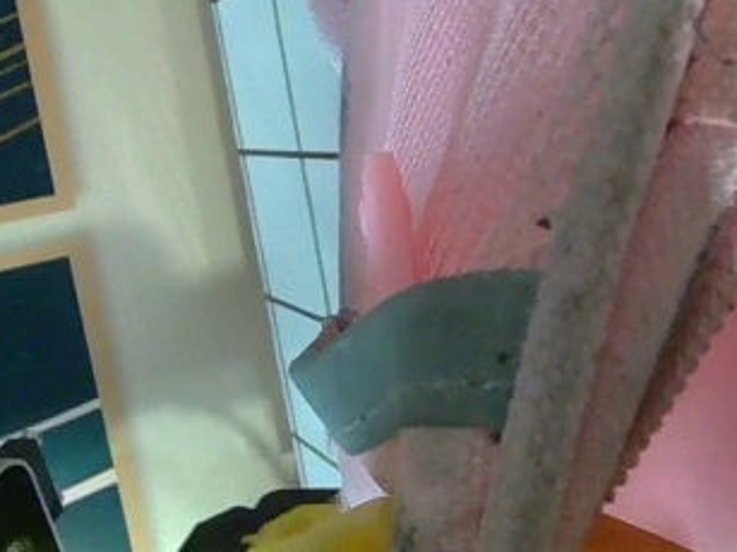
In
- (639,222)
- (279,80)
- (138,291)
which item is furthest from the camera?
(138,291)

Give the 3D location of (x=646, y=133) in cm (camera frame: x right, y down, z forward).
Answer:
(2.0, -1.0, 6.5)

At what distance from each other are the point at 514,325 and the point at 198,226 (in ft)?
2.13

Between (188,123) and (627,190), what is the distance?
65.0 centimetres

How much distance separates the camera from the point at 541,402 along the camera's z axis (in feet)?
0.21

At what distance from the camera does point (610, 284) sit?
0.07m

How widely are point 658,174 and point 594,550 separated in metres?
0.03

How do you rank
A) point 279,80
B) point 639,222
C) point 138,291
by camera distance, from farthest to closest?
point 138,291, point 279,80, point 639,222

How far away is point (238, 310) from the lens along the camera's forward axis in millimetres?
727

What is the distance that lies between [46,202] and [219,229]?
122 millimetres

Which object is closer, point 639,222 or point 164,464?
point 639,222

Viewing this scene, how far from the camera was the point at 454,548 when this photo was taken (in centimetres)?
7.0

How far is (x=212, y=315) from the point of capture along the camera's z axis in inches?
28.32

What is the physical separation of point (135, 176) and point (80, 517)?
0.803 feet

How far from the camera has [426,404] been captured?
0.240 feet

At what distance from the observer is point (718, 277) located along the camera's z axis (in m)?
0.07

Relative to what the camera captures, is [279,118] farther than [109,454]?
No

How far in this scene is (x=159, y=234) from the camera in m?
0.69

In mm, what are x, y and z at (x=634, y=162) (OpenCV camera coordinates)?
(19, -8, 65)

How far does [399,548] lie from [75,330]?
0.64m

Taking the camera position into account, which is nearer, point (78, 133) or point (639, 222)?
point (639, 222)

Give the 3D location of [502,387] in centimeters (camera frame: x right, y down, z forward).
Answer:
(1.0, 0.8, 6.9)

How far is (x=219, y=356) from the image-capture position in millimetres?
727
